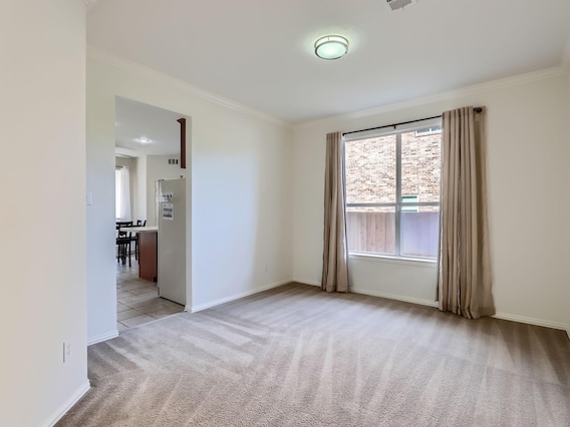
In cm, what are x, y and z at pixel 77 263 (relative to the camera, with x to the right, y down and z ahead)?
(-139, 33, 208)

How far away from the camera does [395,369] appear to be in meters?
2.36

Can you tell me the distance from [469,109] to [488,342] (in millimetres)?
2619

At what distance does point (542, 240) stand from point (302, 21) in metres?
3.35

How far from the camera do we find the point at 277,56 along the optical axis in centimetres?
293

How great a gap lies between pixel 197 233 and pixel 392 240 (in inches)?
108

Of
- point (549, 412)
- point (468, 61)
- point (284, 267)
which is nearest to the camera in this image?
point (549, 412)

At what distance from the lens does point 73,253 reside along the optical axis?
2.04 metres

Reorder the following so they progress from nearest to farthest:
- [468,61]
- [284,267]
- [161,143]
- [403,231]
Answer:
[468,61] < [403,231] < [284,267] < [161,143]

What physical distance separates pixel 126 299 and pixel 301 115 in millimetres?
3801

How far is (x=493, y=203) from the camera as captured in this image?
11.4 ft

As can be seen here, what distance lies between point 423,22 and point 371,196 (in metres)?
2.57

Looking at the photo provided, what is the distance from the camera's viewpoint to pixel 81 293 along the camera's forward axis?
84.2 inches

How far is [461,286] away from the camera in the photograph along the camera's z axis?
355cm

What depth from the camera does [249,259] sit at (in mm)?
4615

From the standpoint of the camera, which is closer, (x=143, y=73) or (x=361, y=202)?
(x=143, y=73)

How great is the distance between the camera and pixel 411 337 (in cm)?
297

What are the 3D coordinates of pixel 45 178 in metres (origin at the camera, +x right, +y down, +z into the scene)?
(-1.38, -0.20, 1.80)

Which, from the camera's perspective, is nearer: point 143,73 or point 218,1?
point 218,1

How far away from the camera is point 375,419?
1.79 metres

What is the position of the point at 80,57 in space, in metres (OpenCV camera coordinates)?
(-1.41, -1.08, 2.14)

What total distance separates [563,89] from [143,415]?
15.6ft

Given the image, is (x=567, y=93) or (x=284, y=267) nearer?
(x=567, y=93)
